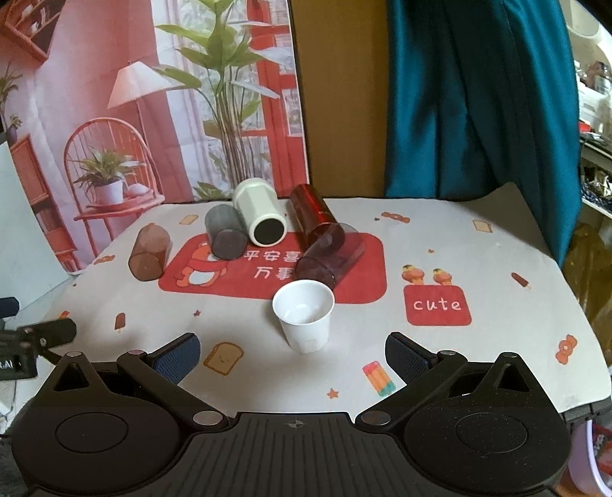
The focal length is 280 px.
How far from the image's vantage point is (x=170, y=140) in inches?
29.81

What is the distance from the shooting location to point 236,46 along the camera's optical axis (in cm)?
58.5

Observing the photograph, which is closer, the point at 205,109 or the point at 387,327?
the point at 387,327

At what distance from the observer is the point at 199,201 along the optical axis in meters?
0.901

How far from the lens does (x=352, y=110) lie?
58.8 centimetres

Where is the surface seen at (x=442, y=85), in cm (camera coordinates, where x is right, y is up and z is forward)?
(26.6, 32.9, 38.8)

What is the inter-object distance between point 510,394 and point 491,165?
0.596 meters

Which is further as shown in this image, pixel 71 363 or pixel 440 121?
pixel 440 121

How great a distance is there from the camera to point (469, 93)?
36.0cm

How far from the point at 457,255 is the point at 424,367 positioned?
15.73 inches

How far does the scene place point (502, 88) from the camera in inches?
11.65

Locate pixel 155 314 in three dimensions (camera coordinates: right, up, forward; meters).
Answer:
(-0.213, -0.073, 0.392)

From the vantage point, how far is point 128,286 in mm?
453

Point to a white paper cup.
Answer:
(304, 319)

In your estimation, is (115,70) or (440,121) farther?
(115,70)

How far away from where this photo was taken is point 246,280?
1.426ft

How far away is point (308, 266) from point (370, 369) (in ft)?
0.499

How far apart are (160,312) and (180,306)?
0.033m
